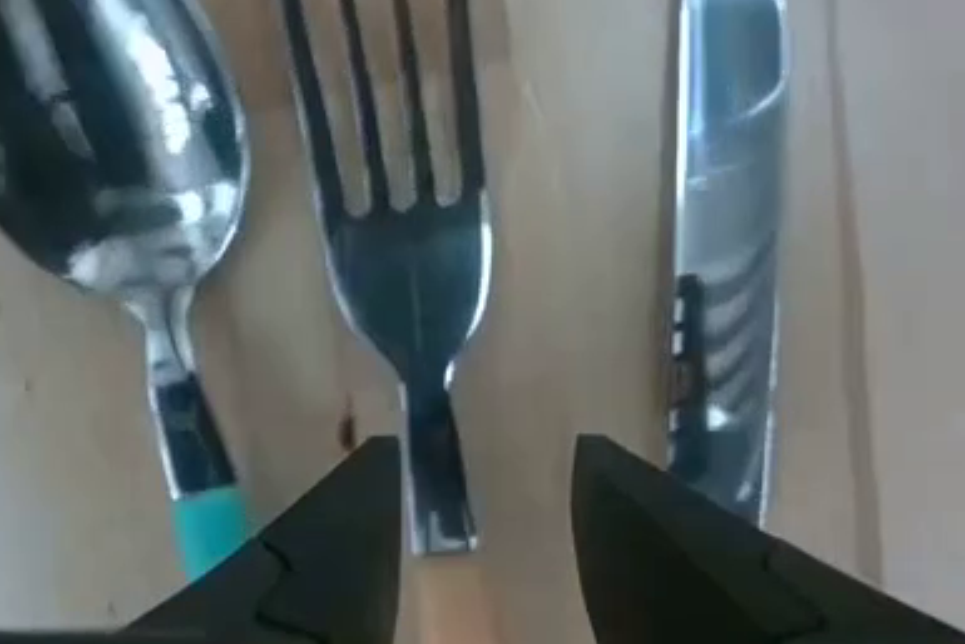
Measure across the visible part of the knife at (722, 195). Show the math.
Physical span ~ 1.5 cm
Endpoints: (674, 194), (782, 197)
Span in pixels = sqrt((782 - 674)**2 + (197 - 194)**2) = 108 px
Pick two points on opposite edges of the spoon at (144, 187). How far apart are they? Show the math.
Physical span ~ 3.4 cm
Endpoints: (15, 243), (245, 144)
Span in pixels = sqrt((245 - 15)**2 + (243 - 144)**2) = 250 px
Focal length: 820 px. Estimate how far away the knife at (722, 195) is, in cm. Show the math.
Distance = focal length * physical span / span in pixels = 820 * 1.5 / 108 = 11.4 cm
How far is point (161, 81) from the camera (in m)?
0.100
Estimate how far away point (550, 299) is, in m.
0.118
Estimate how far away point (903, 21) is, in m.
0.110
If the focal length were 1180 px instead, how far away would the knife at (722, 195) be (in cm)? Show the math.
Distance = focal length * physical span / span in pixels = 1180 * 1.5 / 108 = 16.4 cm
